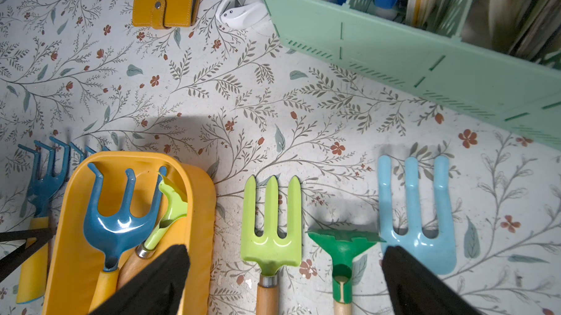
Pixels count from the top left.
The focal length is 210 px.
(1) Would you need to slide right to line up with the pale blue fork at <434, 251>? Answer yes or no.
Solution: Yes.
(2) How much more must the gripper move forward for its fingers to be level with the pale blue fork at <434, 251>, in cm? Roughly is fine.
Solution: The remaining forward travel before the fingers are even with the pale blue fork at <434, 251> is 7 centimetres.
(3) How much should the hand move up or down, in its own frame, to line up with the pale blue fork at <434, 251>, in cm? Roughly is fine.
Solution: The up/down move of the end effector in its own frame that lines it up with the pale blue fork at <434, 251> is 9 centimetres down.
